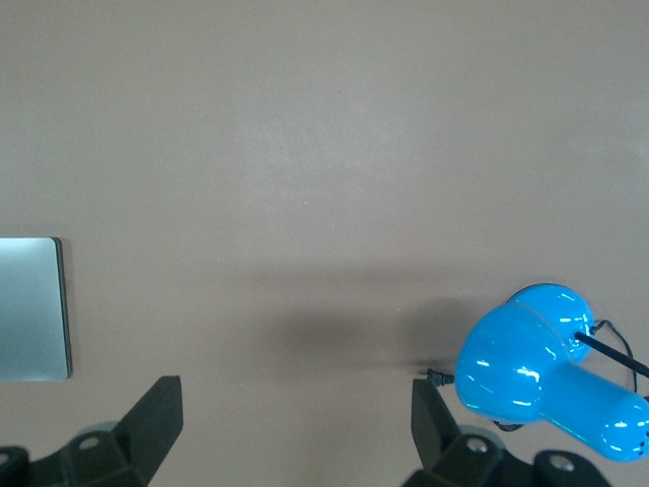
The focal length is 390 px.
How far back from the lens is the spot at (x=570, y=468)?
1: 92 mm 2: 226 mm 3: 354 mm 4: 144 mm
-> 1
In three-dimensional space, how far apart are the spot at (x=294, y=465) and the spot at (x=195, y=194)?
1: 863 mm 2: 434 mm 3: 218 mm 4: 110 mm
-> 2
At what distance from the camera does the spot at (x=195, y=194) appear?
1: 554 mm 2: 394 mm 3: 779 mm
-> 1
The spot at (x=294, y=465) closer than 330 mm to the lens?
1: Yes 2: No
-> 2
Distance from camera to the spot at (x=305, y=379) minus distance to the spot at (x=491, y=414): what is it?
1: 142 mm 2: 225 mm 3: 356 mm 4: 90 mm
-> 2
